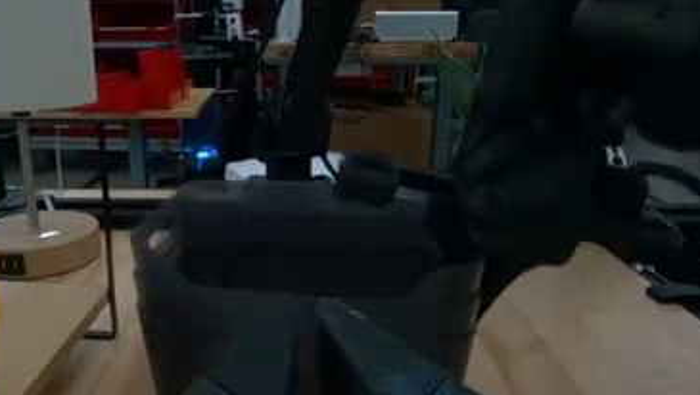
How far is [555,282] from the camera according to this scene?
657 mm

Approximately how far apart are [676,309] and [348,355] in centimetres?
61.2

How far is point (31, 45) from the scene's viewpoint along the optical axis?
55.5cm

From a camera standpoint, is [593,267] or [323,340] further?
[593,267]

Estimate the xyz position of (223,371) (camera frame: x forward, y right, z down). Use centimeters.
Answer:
(7.3, -1.5, 2.1)

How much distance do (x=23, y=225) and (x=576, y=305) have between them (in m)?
0.581

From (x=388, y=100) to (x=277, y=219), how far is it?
238.3cm

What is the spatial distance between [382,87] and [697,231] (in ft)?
6.504

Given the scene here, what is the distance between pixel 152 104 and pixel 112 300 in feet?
5.920

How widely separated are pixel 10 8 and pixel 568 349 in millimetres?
567

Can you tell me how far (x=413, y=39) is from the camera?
7.740 ft

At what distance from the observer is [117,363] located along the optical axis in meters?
0.455

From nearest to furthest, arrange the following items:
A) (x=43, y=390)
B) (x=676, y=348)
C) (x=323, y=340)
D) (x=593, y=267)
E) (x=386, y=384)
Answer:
(x=386, y=384)
(x=323, y=340)
(x=43, y=390)
(x=676, y=348)
(x=593, y=267)

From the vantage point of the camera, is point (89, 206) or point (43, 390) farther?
point (89, 206)

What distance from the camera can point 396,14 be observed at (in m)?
2.328

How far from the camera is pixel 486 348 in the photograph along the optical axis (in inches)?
20.34

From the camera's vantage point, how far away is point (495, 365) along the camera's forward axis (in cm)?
49.1

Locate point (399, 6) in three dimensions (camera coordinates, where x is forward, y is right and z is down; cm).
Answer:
(259.2, 19.0, -76.8)

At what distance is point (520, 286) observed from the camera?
2.119 ft

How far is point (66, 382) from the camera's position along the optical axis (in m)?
0.423

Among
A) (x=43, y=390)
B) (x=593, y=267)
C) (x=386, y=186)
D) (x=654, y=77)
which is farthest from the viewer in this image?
(x=593, y=267)

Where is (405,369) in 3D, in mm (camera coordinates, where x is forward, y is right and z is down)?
(78, 7, 21)

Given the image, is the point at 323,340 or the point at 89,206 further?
the point at 89,206
